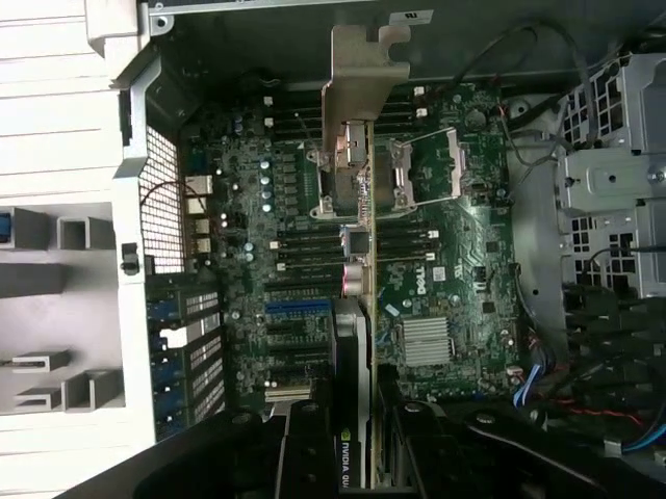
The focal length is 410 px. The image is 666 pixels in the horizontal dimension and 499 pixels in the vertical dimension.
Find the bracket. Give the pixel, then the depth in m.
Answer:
(364, 73), 0.130 m

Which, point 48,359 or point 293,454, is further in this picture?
point 48,359

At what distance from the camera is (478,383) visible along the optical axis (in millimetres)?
392

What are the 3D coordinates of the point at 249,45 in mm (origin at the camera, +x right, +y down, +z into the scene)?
(-63, -159, 308)

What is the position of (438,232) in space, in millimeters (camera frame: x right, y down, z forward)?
(101, -21, 387)

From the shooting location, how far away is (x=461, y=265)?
0.394m

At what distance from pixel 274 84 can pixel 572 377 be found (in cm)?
34.7

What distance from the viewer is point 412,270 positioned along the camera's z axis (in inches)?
15.49

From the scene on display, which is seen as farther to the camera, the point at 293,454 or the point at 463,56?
the point at 463,56

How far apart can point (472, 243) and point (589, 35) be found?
0.639 ft

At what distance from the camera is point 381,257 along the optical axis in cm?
39.2

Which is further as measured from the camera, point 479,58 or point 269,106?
point 269,106

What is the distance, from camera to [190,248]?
370 mm

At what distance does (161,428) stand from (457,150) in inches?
12.00

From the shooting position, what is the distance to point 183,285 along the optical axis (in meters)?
0.338

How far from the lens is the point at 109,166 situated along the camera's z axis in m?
0.416

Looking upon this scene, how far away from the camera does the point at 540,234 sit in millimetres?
410

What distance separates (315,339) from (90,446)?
25.6 cm
